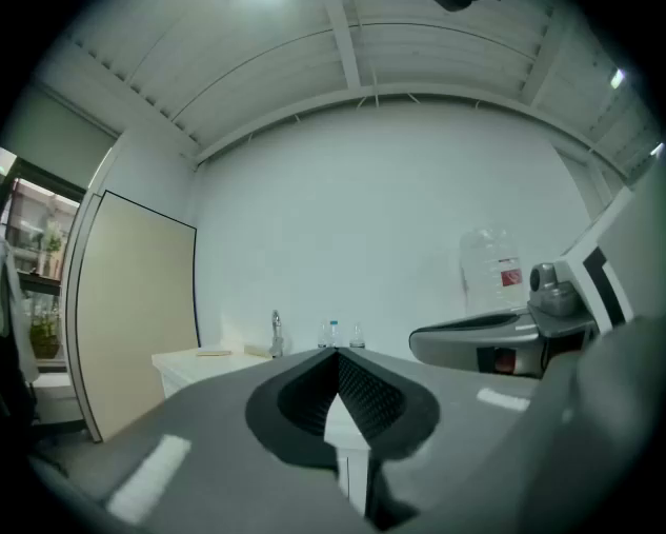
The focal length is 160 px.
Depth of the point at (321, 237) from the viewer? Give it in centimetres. ~89.7 centimetres.
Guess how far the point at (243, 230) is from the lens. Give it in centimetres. ~108.0 centimetres.
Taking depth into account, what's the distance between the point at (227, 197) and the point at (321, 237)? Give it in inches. ~41.7 inches.
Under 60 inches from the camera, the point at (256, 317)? Yes.
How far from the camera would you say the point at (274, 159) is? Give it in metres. ~1.163 metres.
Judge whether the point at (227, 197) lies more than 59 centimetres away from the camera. Yes.
